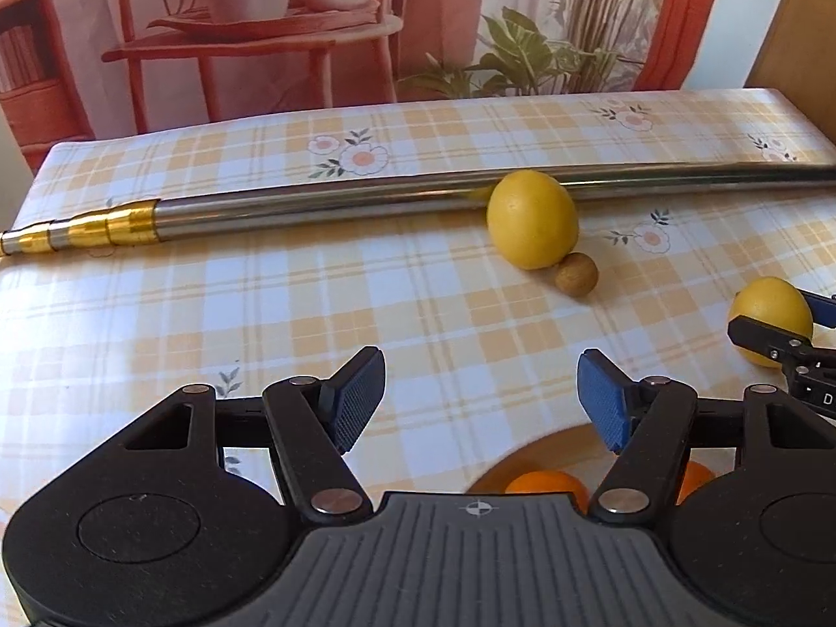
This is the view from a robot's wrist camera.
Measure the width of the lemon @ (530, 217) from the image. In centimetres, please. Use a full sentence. The lemon @ (530, 217) measures 5.5 centimetres across.
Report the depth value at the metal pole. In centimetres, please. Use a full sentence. The camera depth at the metal pole is 27.0 centimetres.
